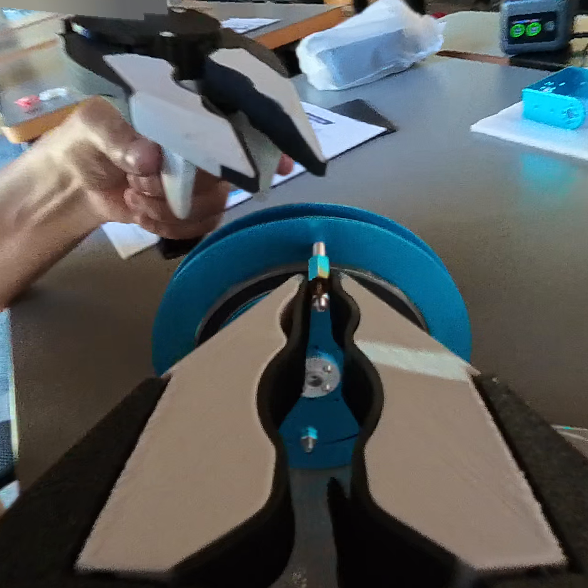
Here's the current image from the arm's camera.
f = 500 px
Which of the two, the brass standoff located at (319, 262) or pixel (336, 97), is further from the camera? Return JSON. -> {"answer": "pixel (336, 97)"}
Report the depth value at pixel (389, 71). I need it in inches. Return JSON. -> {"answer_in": 26.0}
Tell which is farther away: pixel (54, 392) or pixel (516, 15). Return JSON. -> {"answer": "pixel (516, 15)"}
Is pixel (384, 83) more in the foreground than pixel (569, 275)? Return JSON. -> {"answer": false}
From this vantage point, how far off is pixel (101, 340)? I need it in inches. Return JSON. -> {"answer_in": 14.1}
